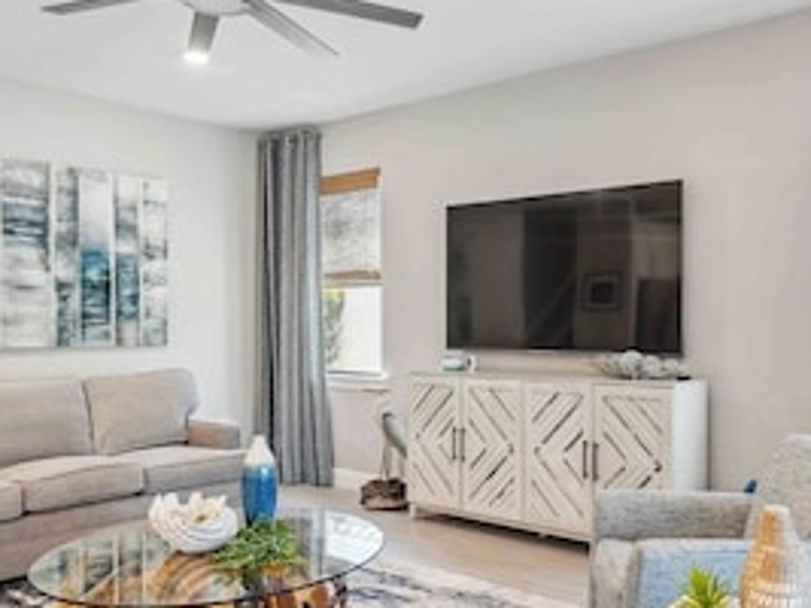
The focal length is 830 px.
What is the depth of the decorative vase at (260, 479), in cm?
301.8
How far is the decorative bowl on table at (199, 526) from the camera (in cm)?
277.0
